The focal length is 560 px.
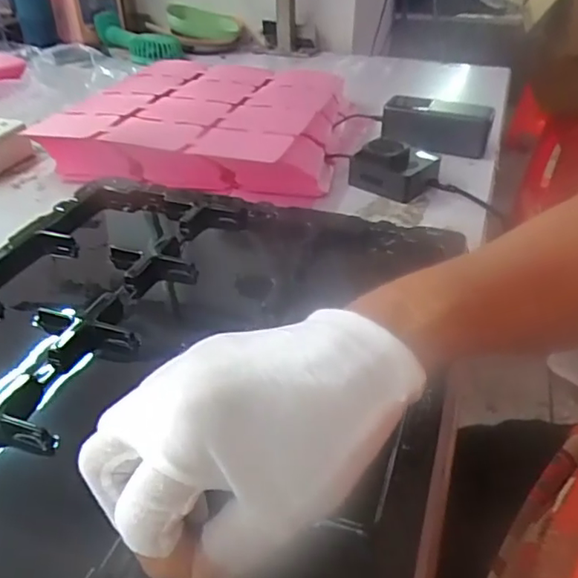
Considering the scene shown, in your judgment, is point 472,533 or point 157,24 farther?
point 157,24

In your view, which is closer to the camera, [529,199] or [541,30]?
[541,30]

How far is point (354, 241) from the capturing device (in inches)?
17.65

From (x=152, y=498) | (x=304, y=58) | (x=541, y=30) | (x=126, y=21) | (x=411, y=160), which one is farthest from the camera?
(x=541, y=30)

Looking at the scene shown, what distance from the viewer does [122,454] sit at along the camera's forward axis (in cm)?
21.5

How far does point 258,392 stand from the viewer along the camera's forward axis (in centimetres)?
19.7

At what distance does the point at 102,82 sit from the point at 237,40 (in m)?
0.366

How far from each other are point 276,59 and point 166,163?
58.8cm

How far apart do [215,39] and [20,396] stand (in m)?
0.944

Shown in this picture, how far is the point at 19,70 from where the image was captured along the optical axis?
0.899 m

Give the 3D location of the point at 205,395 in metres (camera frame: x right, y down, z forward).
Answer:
(-0.029, 0.037, 0.195)

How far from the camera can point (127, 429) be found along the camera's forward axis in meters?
0.218

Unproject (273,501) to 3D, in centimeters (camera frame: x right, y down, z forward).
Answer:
(-0.5, 7.5, 19.8)

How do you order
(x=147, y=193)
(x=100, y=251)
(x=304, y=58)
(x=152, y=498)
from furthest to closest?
(x=304, y=58), (x=147, y=193), (x=100, y=251), (x=152, y=498)

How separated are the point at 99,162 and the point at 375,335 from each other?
48.9 centimetres

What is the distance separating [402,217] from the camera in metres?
0.566

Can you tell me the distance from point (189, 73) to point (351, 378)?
0.704m

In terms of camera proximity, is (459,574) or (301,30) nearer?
(459,574)

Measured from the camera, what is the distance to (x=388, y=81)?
3.385 feet

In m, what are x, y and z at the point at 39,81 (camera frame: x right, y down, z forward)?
(-0.367, -0.306, 0.825)

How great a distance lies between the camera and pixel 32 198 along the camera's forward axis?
0.612 m

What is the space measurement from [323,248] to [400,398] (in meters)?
0.253

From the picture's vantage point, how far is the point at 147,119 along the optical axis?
638 millimetres
